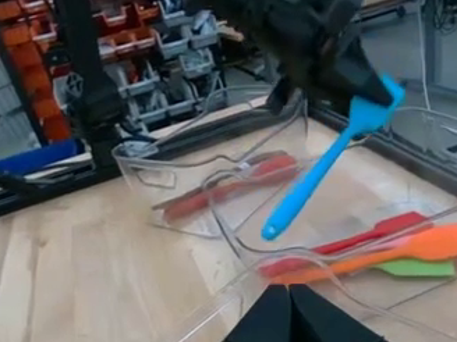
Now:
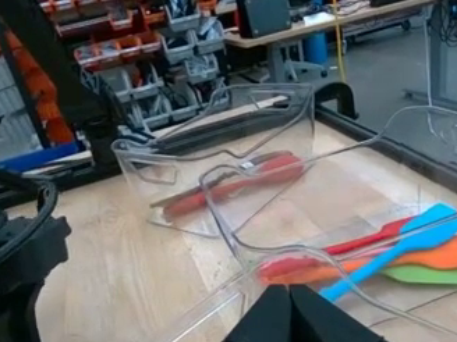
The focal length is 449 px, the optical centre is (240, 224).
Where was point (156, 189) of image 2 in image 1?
[157, 192]
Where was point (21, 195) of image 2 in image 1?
[25, 199]
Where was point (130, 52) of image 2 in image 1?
[125, 48]
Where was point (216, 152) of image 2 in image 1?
[214, 156]
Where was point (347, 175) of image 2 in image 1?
[341, 174]
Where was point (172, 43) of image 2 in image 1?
[166, 38]
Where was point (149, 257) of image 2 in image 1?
[152, 259]
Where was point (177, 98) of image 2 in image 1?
[173, 92]
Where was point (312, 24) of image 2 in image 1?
hidden
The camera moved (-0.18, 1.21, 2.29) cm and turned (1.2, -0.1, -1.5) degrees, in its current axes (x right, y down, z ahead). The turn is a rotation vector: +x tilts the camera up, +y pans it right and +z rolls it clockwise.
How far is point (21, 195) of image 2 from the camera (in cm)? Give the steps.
In image 1: (25, 199)
Lens distortion: small
With the camera's turn undone = (25, 199) rotated by (-1.2, 0.1, 1.5) degrees = (27, 203)
Parallax in y = 203 - 195 = 8 px, too small to triangulate
Estimated depth ≈ 71.4 cm
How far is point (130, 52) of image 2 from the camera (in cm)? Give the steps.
In image 1: (125, 48)
Lens distortion: small
With the camera's turn undone = (125, 48) rotated by (-1.2, 0.1, 1.5) degrees = (131, 56)
Parallax in y = 56 - 52 = 4 px, too small to triangulate
Estimated depth ≈ 209.7 cm
